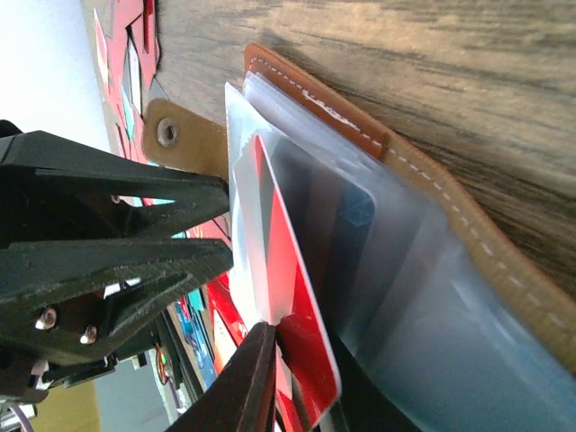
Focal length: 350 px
distance left right from fingers to the red VIP card near x=302, y=339? 0.002 m right
For alignment with the red VIP card near x=302, y=339, how much vertical motion in the tool frame does the gripper need? 0.014 m up
